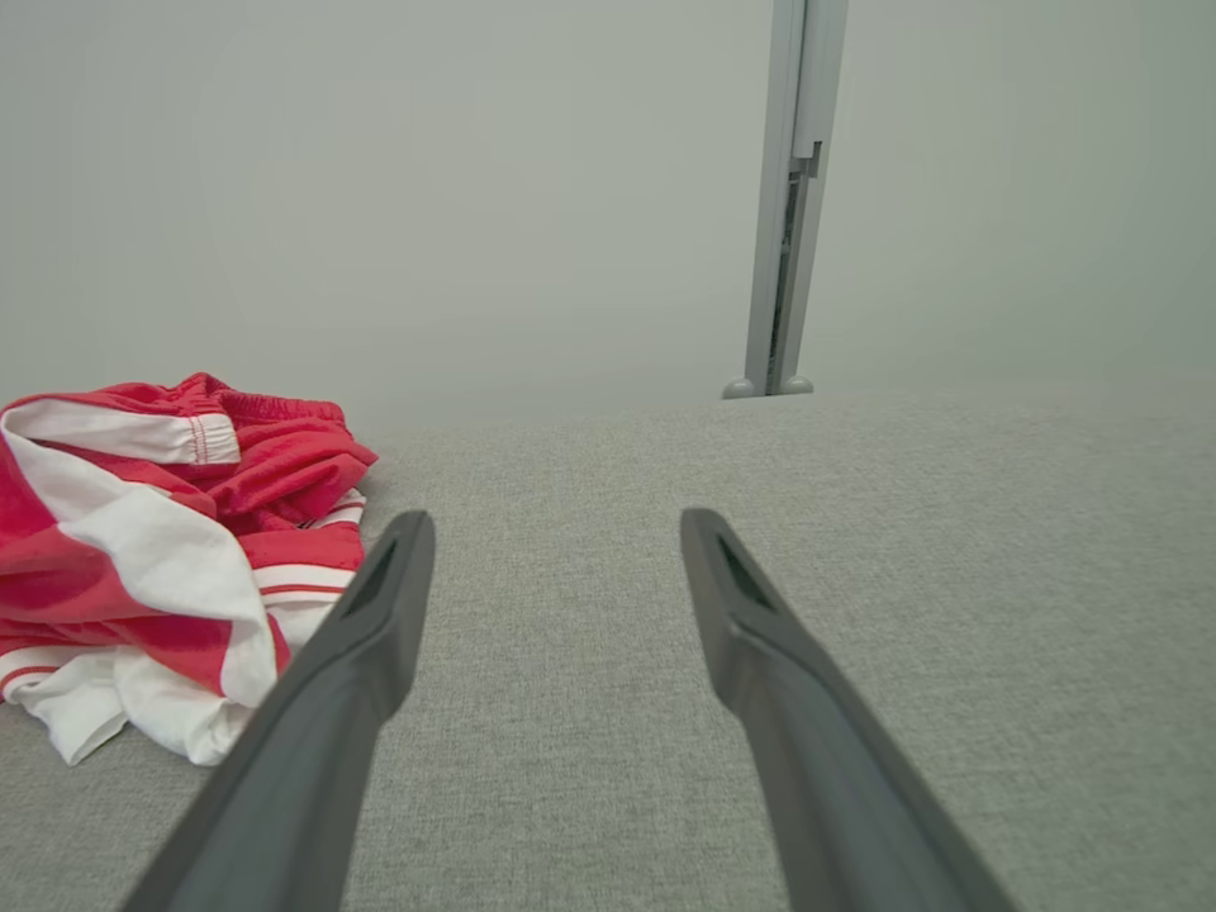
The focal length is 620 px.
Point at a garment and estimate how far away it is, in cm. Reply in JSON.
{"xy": [113, 578], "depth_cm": 20.0}
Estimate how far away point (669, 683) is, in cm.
22.1
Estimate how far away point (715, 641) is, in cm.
8.4
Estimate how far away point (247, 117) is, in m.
0.626
